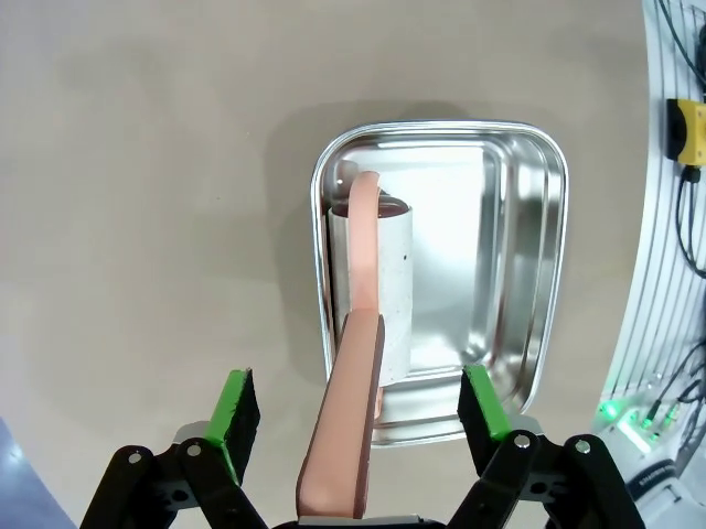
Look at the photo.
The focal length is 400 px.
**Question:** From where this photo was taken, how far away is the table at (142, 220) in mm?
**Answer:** 223 mm

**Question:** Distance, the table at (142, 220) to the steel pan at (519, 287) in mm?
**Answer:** 236 mm

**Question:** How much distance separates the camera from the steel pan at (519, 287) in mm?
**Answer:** 234 mm

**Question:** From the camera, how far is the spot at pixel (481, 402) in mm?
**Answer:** 114 mm

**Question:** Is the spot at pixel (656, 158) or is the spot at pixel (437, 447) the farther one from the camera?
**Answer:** The spot at pixel (656, 158)

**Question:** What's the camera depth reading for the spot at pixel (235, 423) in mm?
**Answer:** 110 mm

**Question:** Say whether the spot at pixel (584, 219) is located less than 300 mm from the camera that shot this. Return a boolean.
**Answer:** True

